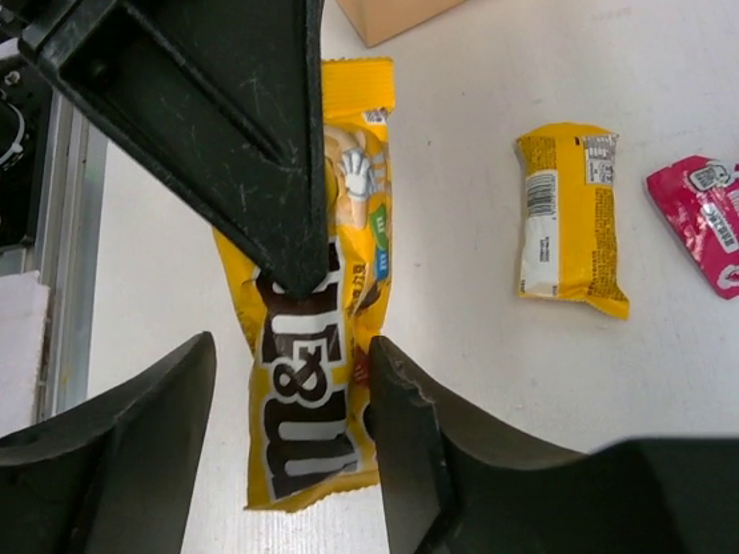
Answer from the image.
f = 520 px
left/right distance from the fingertips to the yellow packet near (571,243)
A) 6.4 inches left B) 6.4 inches right
Answer: B
How far do the fingertips need to slide left or right to match up with the candy bag near (695,192)?
A) 9.3 inches left B) 9.3 inches right
Answer: B
Is the gripper going to be short of the candy bag near (695,192) even after moving 10 inches in the direction it points?
A) Yes B) No
Answer: B
